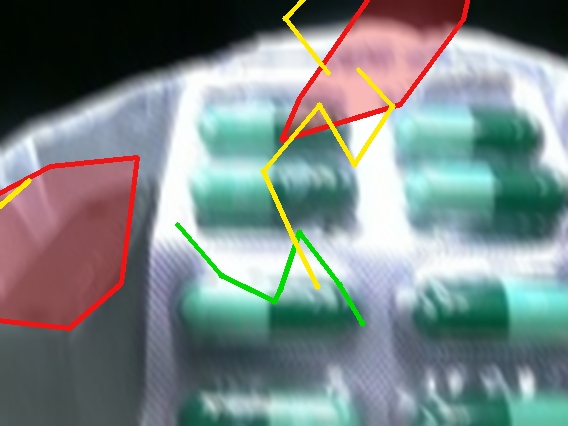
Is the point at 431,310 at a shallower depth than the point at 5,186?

yes

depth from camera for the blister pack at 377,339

The blister pack at 377,339 sits about 3.2 in away.

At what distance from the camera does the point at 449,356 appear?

The depth is 3.2 in.

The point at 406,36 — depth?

Approximately 11.0 in.

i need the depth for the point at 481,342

About 3.2 in from the camera.

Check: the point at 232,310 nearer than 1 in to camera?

no

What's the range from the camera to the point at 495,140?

The point at 495,140 sits about 3.5 in away.

